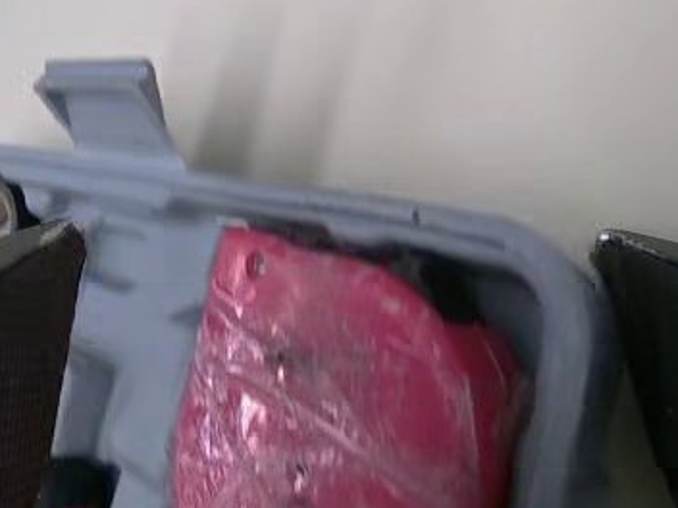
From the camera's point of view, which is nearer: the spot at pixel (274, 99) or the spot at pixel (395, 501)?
The spot at pixel (395, 501).
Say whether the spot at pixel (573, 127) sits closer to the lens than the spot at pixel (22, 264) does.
No.
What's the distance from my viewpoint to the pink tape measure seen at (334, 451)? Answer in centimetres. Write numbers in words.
Ten centimetres.
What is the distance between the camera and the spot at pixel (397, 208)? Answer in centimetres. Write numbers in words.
Eleven centimetres.
